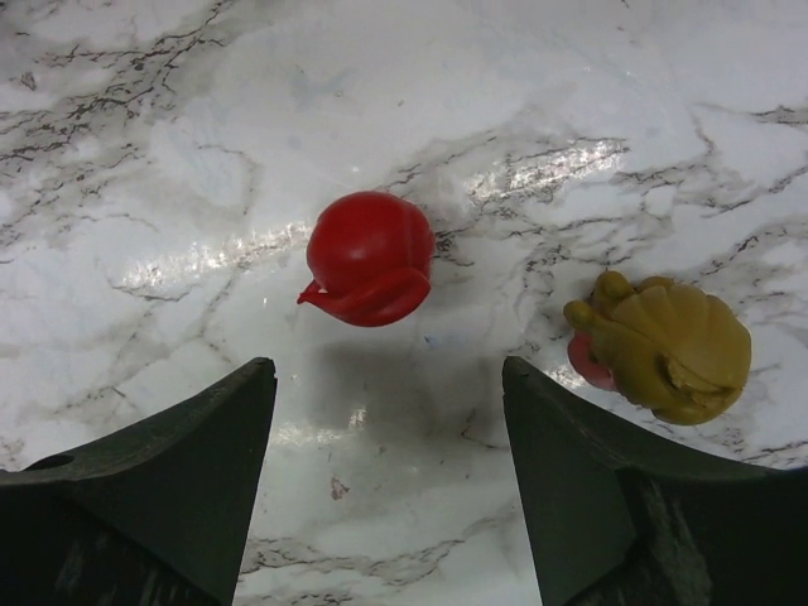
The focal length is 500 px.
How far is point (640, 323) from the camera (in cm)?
12.2
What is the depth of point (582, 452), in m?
0.083
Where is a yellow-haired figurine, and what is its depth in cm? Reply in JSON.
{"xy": [663, 344], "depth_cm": 11.6}
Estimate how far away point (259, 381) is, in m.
0.136
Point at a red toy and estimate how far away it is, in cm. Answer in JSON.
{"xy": [371, 245], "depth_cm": 12.4}
